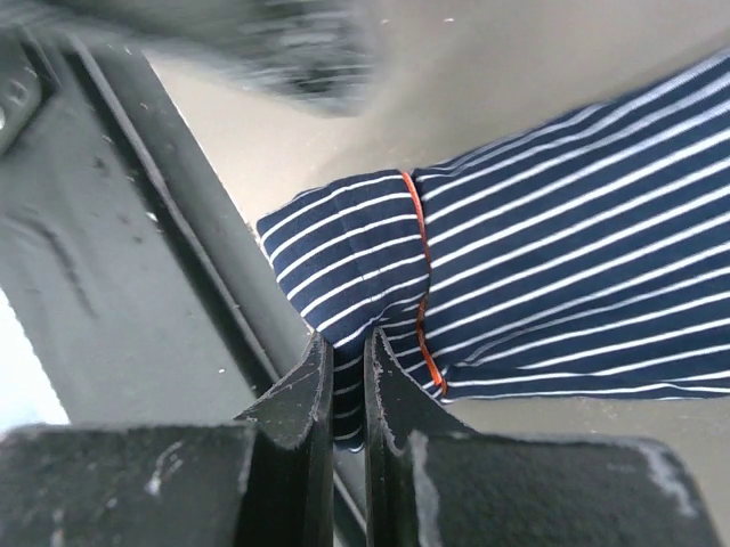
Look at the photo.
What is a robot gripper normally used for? Grasping and holding objects
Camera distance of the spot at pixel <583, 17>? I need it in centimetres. 13.6
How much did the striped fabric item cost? The photo can't show what the striped fabric item cost.
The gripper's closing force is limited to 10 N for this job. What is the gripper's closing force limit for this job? 10 N
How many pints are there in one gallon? Eight pints
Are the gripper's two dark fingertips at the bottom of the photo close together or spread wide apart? The two fingertips are close together.
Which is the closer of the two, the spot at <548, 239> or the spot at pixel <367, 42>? spot at <548, 239>
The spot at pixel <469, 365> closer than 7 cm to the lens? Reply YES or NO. NO
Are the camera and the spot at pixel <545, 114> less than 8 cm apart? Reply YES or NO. NO
